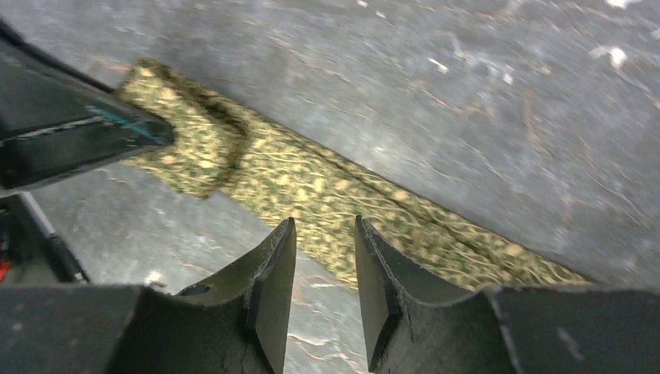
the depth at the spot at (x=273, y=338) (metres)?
I'd estimate 0.083 m.
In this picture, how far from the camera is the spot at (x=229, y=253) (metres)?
It's about 0.223 m away.
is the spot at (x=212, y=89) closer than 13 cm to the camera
no
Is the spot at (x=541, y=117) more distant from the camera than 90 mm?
yes
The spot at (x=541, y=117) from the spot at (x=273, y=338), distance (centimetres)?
15.2 cm or so.
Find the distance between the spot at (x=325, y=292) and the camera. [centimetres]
It's roughly 19.7 cm from the lens.
